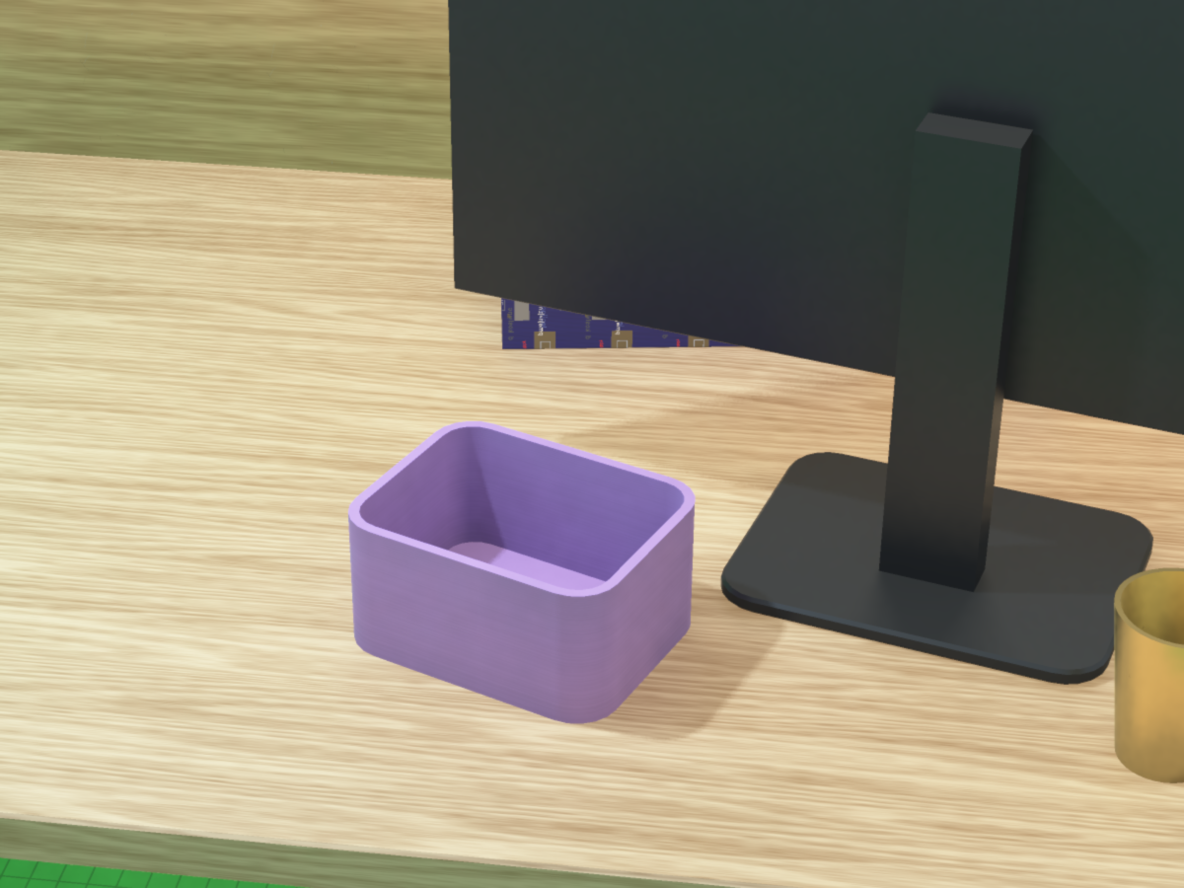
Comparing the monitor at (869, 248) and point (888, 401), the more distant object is point (888, 401).
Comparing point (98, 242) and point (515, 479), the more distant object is point (98, 242).
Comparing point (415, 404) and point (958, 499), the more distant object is point (415, 404).
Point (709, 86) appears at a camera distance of 134 centimeters.
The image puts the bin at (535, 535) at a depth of 143 centimeters.
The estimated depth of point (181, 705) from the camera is 132 centimeters.
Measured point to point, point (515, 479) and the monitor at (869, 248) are 24 centimeters apart.
